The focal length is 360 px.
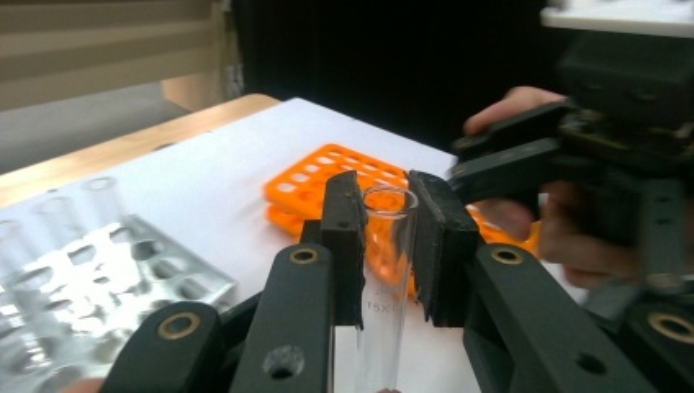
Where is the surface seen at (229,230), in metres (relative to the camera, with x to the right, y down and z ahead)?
(-0.115, 0.033, 0.352)

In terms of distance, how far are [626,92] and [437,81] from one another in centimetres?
105.8

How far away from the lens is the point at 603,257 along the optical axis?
0.174 m

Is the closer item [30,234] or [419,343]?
[30,234]

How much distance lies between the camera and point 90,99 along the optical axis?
207.6cm

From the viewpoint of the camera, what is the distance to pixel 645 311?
0.201ft

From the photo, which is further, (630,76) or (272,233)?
(272,233)

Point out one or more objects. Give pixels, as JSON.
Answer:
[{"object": "clear glass test tube", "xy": [385, 254]}]

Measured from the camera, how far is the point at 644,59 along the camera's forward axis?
0.376ft

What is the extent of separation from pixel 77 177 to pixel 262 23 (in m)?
1.122

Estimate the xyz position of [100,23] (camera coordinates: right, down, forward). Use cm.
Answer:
(-92.8, -65.3, 132.9)

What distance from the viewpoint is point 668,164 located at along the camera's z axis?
0.125 metres

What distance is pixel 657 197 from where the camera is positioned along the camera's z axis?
0.396 feet

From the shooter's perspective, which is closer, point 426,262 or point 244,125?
point 426,262

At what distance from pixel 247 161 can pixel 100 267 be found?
0.266 m

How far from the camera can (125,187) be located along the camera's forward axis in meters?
0.386

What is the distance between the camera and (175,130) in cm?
54.4

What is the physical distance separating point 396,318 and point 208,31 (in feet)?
6.228
